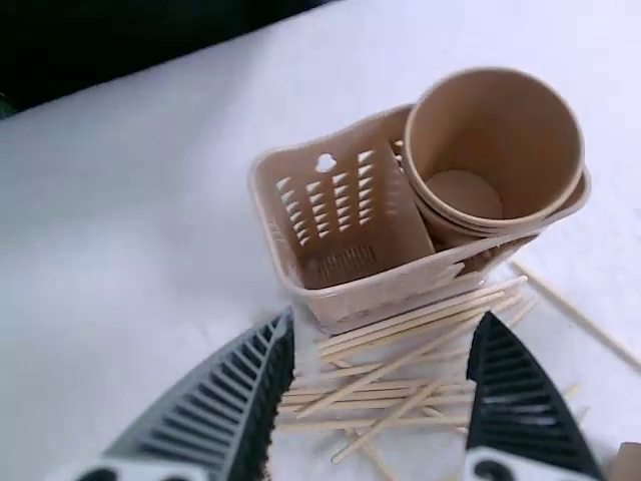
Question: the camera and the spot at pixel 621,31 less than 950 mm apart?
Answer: yes

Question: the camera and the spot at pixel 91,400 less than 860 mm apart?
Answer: yes

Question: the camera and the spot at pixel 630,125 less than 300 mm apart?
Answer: no

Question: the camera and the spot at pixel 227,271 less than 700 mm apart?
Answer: yes

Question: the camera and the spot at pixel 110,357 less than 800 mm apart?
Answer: yes

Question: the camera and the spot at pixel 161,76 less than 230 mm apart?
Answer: no

